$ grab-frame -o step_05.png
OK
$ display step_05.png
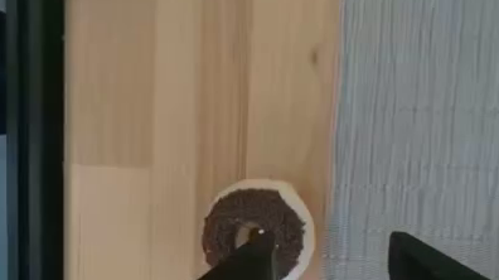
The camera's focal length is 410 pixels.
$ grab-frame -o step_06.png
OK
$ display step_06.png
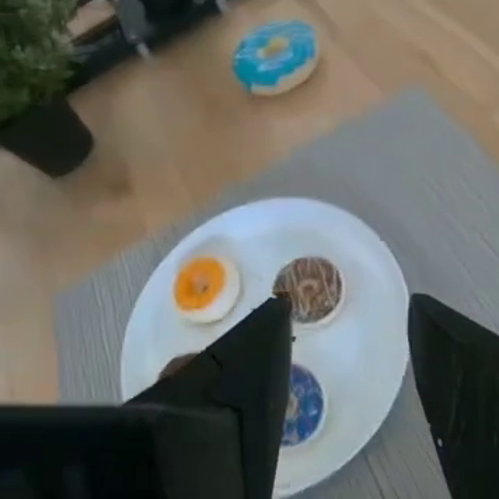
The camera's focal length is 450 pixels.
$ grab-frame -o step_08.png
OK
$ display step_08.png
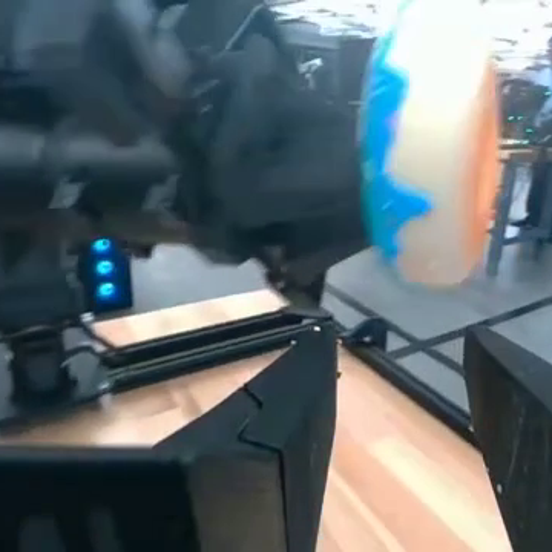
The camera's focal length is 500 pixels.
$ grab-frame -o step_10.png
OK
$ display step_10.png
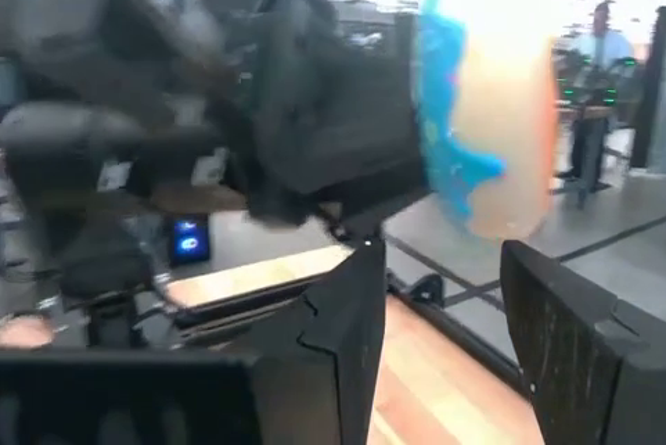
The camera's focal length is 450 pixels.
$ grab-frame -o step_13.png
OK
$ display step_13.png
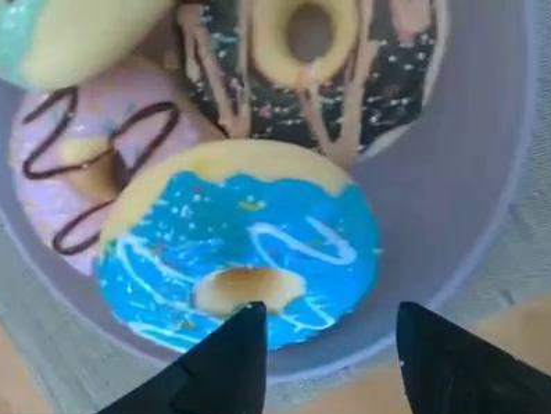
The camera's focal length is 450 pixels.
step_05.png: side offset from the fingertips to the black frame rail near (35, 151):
left: 14 cm
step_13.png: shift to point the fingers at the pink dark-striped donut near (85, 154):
left: 8 cm, up: 3 cm
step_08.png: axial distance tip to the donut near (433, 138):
3 cm
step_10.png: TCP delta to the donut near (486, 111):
right: 1 cm, up: 4 cm, back: 0 cm
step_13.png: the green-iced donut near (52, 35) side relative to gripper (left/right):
left
